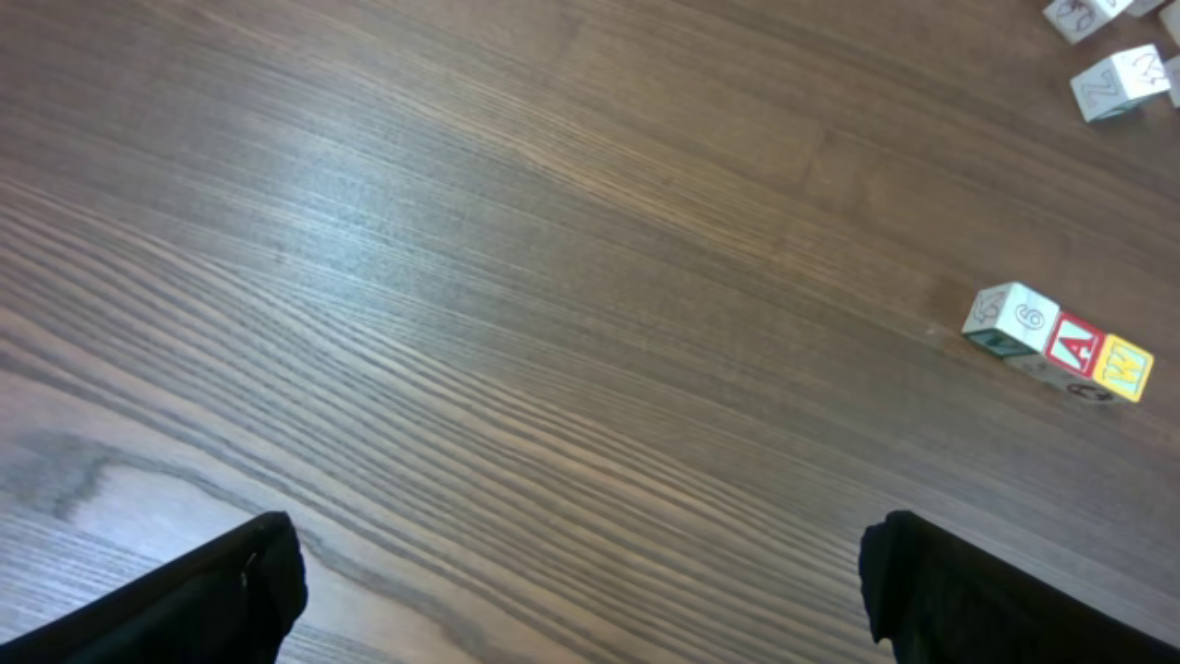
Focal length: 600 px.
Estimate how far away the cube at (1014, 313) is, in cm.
33.3
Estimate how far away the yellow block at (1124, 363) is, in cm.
33.5
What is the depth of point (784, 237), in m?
0.35
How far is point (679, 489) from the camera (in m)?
0.33
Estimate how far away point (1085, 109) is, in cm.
38.1
